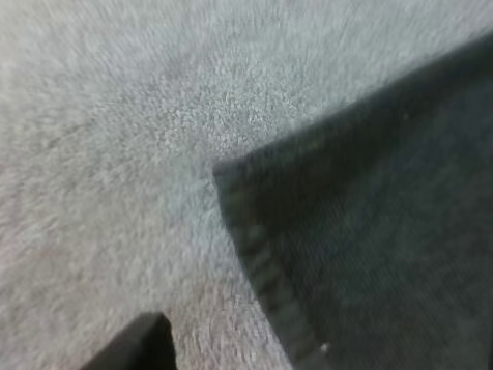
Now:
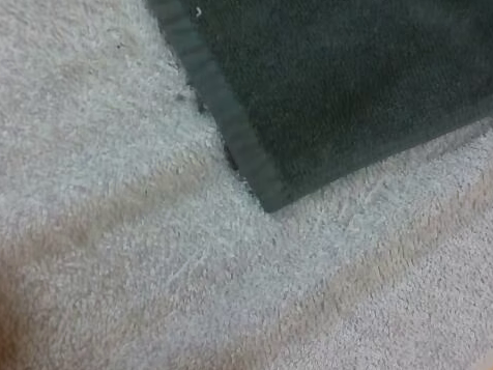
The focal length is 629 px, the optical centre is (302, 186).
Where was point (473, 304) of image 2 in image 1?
out of view
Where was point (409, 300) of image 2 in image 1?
out of view
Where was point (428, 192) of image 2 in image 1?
out of view
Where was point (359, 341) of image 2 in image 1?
out of view
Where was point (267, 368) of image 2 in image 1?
out of view
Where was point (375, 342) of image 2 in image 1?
out of view
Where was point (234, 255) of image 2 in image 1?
out of view
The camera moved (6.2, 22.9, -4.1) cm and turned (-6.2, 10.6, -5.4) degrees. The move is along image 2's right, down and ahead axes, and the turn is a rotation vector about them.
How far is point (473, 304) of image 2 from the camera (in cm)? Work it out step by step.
Match in image 1: out of view, so can't triangulate
Depth by eye ≈ 30.6 cm
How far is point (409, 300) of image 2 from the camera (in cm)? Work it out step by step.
Match in image 1: out of view, so can't triangulate
Depth by eye ≈ 29.6 cm
